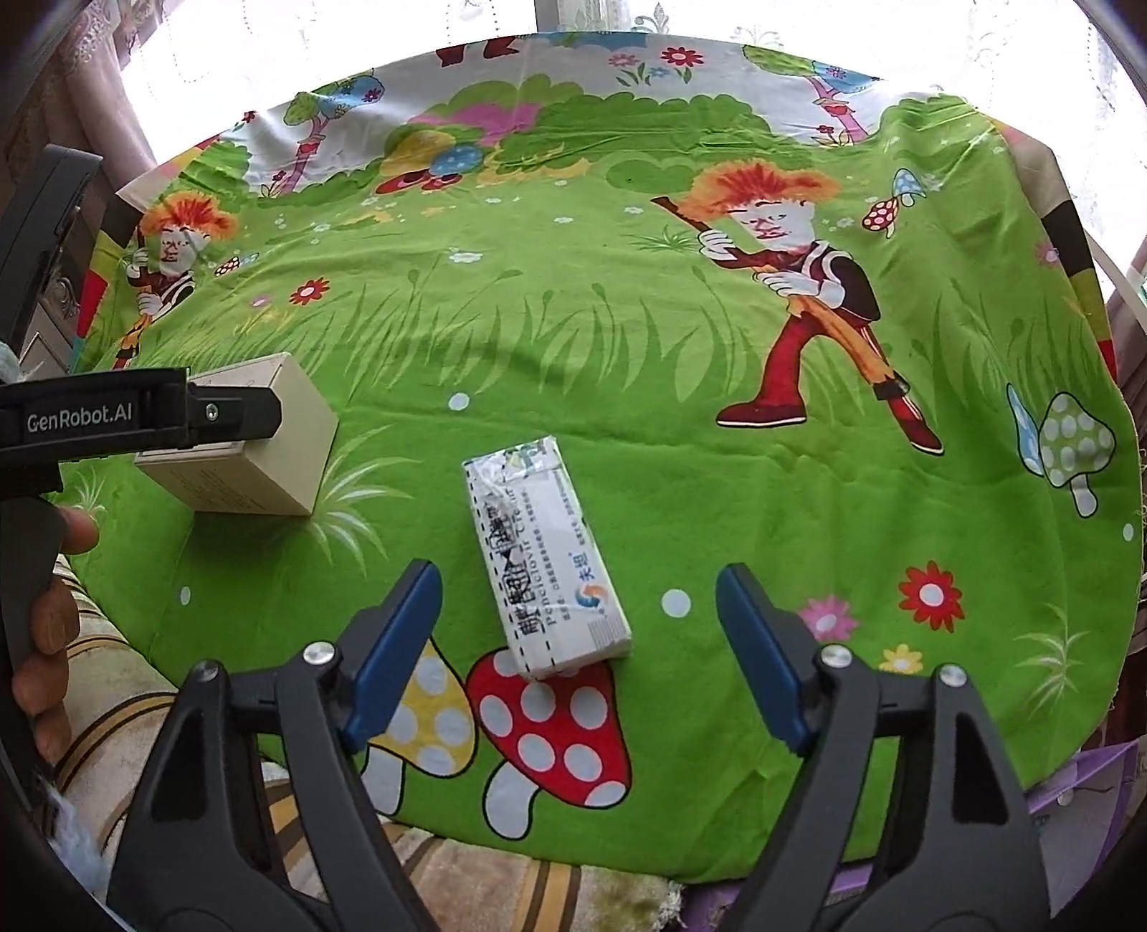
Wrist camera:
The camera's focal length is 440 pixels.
Q: Does the small white carton fit in 0.07 meters of space side to side?
A. No B. Yes
A: B. Yes
Q: Estimate depth: the small white carton.
A. 0.126 meters B. 0.075 meters C. 0.045 meters D. 0.027 meters
A: A. 0.126 meters
Q: How far away does the loose cloth sit from the point where this was shot?
A. 0.060 meters B. 0.112 meters C. 0.208 meters D. 0.032 meters
A: C. 0.208 meters
